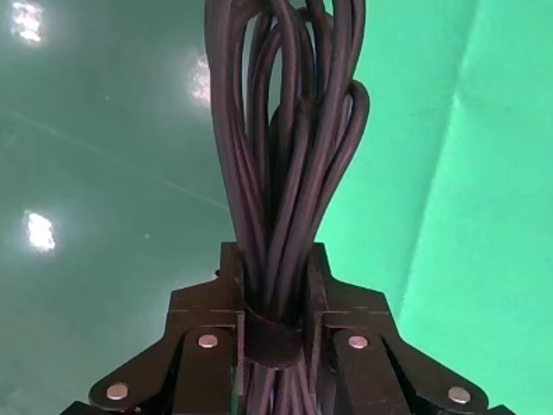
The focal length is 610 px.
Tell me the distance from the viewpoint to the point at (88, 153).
637 millimeters or so.
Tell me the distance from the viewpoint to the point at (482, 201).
432 millimeters or so.
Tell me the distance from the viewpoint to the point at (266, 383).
151 millimeters or so.
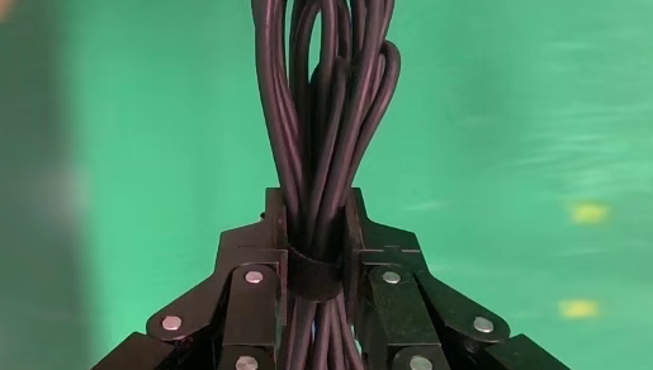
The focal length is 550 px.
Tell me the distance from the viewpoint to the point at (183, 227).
343 millimeters or so.
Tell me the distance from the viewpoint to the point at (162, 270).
357 millimeters or so.
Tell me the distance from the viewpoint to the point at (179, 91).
318 millimeters or so.
